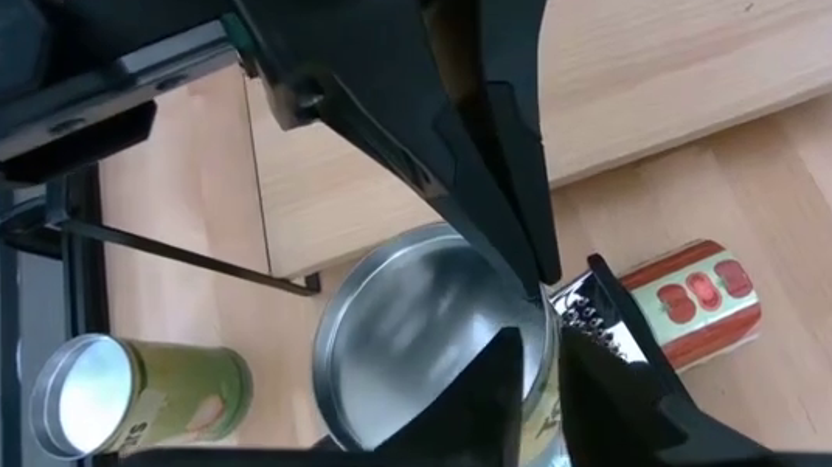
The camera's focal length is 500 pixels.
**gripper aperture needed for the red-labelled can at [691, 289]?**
approximately 2.2 inches

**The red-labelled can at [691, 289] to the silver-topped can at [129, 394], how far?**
approximately 11.9 inches

